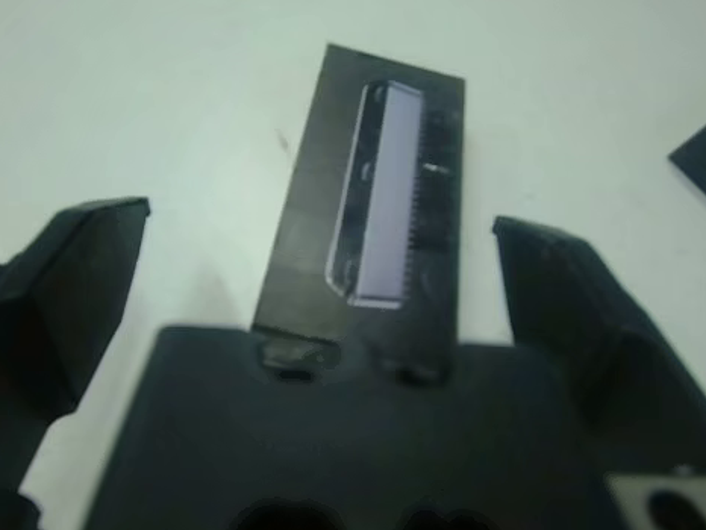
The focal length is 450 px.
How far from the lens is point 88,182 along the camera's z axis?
0.466ft

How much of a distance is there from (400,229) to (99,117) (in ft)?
0.383

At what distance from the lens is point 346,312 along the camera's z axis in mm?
113

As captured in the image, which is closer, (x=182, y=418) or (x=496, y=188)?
(x=182, y=418)

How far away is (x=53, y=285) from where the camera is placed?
0.238 ft

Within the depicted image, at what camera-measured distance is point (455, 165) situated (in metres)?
0.143

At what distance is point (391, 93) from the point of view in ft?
0.496

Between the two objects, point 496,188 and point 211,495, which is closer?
point 211,495

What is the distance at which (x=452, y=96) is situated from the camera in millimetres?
158

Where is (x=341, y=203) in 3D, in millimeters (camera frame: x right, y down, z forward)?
(-3, -18, 127)

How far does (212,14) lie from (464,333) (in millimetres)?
171

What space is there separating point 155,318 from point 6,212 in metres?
0.059

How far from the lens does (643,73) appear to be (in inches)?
9.40

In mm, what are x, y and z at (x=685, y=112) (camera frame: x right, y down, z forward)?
(165, -76, 231)

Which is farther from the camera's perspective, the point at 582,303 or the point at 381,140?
the point at 381,140

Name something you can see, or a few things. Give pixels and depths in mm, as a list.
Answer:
- lid [377, 188]: 132 mm

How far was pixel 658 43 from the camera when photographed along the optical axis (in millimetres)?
257

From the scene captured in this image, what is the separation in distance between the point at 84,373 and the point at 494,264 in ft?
0.434
